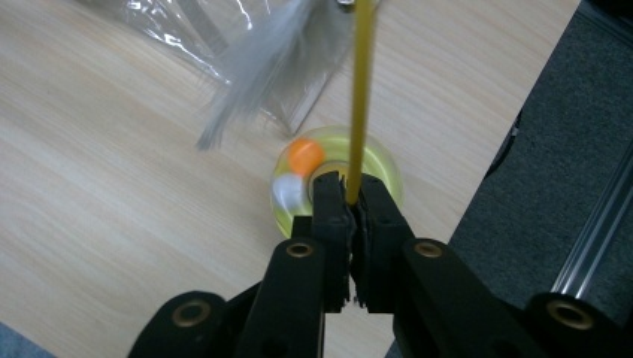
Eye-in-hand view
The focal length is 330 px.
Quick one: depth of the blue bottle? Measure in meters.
I can't answer that: there isn't a blue bottle in the photo.
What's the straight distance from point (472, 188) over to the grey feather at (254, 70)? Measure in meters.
Around 0.203 meters.
